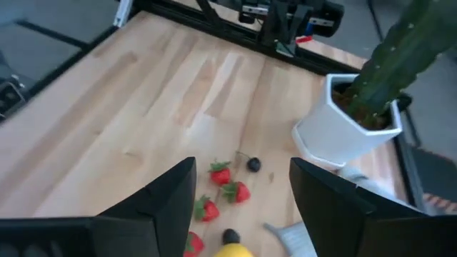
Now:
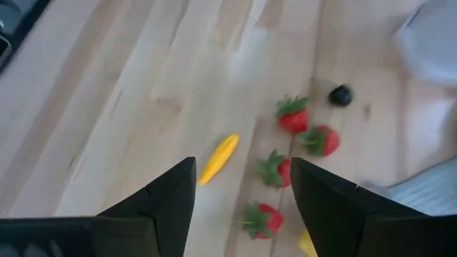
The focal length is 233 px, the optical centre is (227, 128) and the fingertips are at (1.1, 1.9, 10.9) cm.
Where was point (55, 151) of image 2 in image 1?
[36, 180]
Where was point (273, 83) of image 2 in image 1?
[211, 152]
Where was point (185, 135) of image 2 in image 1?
[142, 181]
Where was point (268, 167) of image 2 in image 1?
[198, 204]
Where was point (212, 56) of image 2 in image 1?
[172, 128]
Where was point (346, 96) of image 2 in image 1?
[257, 165]
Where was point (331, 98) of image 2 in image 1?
[248, 166]
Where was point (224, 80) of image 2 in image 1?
[177, 145]
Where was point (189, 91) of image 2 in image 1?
[151, 150]
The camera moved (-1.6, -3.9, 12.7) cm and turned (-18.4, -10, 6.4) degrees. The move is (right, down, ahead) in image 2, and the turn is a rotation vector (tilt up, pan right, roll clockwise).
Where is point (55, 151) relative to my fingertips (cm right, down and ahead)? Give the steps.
Same point in image 1: (36, 180)
Lens distortion: small
Without the rotation = (36, 180) rotated by (18.4, 10, -6.4) degrees = (102, 119)
Parallax in x = 102 - 55 = 47 px
Pixels from centre = 102 - 227 = -125 px
Depth = (focal length · move right - pixels from centre · move ahead) / parallax = (233 · (-1.6) - (-125) · 12.7) / 47 = (-372.8 - (-1587.5)) / 47 = 1214.7 / 47 = 25.8 cm
Right of the camera ≈ -19.3 cm
Down from the camera ≈ 2.6 cm
Offset = (right, down, depth) - fingertips = (-19.3, 2.6, 25.8) - (1.1, 1.9, 10.9) = (-20.4, 0.7, 14.9) cm
Between the fingers? no
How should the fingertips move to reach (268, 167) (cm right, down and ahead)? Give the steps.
Same point in image 1: (198, 204)
Lens distortion: small
Without the rotation = (198, 204) rotated by (18.4, 10, -6.4) degrees = (244, 127)
Parallax in y = 127 - 167 = -40 px
Pixels from centre = 127 - 128 = -1 px
Depth = (focal length · move down - pixels from centre · move ahead) / parallax = (233 · (-3.9) - (-1) · 12.7) / (-40) = (-908.7 - (-12.7)) / (-40) = -896 / (-40) = 22.4 cm
Right of the camera = (x - centre x) · depth / focal length = (268 - 227) · 22.4 / 233 = 3.9 cm
Down from the camera = (y - centre y) · depth / focal length = (167 - 128) · 22.4 / 233 = 3.7 cm
Offset = (right, down, depth) - fingertips = (3.9, 3.7, 22.4) - (1.1, 1.9, 10.9) = (2.8, 1.8, 11.5) cm
Between the fingers? no
